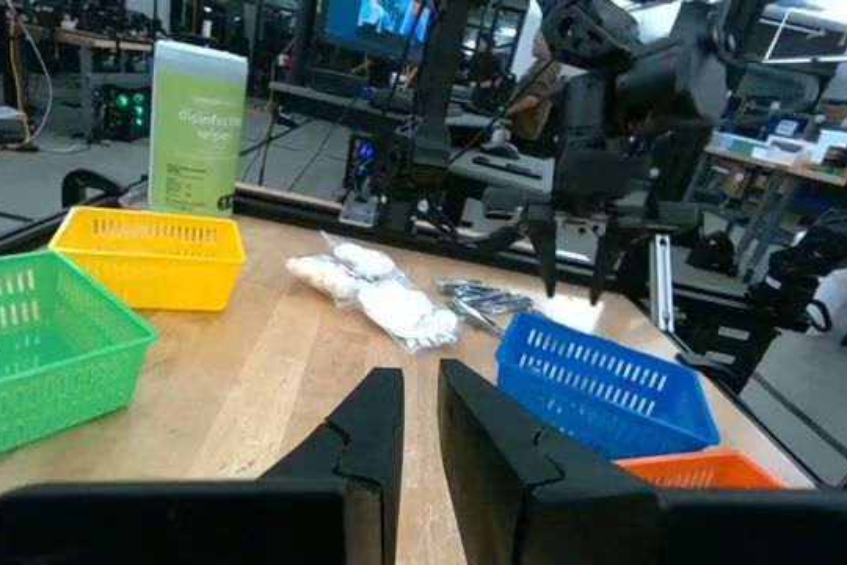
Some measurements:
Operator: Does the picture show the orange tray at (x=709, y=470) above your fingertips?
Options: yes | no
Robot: no
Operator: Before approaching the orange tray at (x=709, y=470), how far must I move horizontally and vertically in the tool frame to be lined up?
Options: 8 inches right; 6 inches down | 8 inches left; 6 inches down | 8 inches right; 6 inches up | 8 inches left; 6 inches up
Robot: 8 inches right; 6 inches down
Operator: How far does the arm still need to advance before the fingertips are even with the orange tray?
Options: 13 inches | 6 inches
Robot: 6 inches
